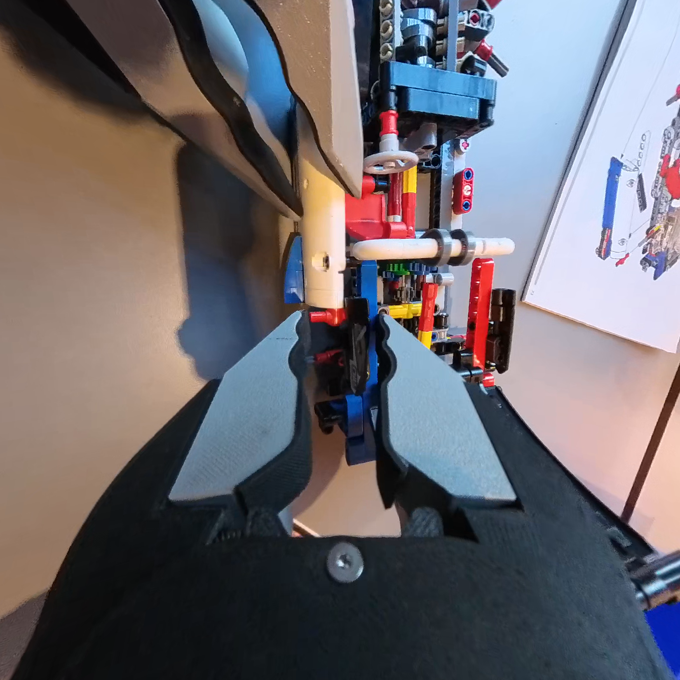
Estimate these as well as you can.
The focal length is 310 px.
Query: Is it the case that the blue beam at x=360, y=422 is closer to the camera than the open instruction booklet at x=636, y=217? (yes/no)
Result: yes
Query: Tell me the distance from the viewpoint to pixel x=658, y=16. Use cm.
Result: 20.9 centimeters
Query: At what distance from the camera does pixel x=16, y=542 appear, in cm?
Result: 16.2 centimeters
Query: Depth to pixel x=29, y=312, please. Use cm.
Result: 14.5 centimeters
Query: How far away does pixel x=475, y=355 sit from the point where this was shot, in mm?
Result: 168 millimeters
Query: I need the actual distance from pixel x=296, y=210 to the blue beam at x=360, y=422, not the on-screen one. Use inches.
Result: 4.1 inches
